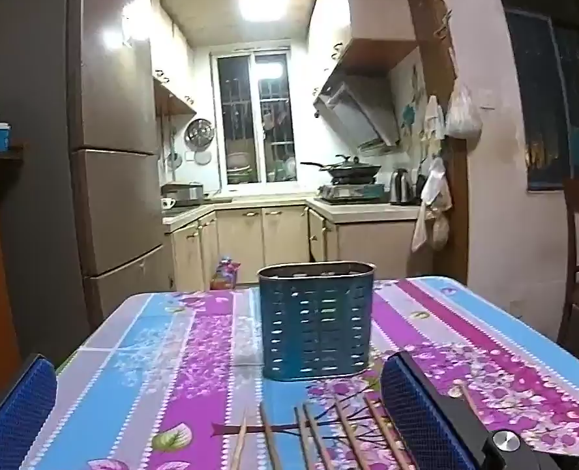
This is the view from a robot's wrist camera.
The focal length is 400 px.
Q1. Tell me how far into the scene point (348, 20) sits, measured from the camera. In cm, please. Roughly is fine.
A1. 183 cm

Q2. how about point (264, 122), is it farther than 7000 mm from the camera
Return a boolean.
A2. false

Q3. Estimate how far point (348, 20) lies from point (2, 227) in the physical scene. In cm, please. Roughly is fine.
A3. 181 cm

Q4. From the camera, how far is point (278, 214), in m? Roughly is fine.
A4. 3.39 m

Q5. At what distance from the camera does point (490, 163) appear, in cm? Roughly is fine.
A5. 166 cm

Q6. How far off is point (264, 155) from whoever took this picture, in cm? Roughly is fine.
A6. 389 cm

